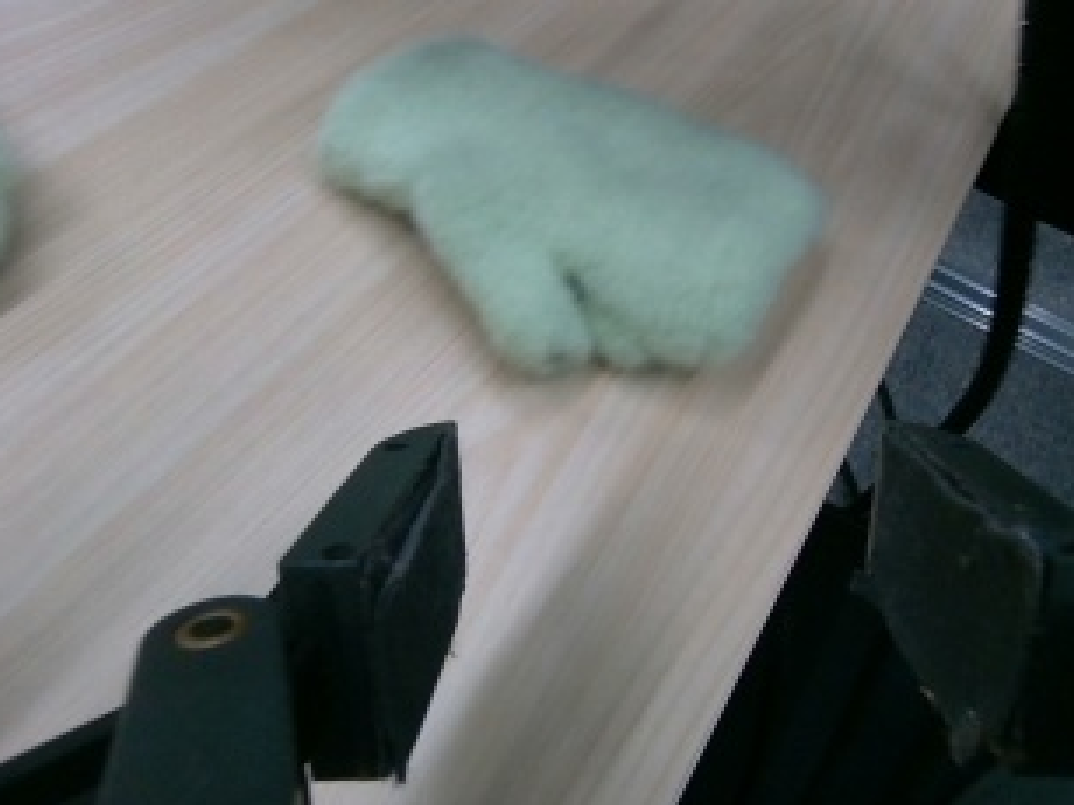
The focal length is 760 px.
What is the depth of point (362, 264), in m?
0.175
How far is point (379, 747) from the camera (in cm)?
7.0
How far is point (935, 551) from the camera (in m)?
0.085
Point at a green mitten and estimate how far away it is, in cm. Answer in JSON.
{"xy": [620, 225], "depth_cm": 16.9}
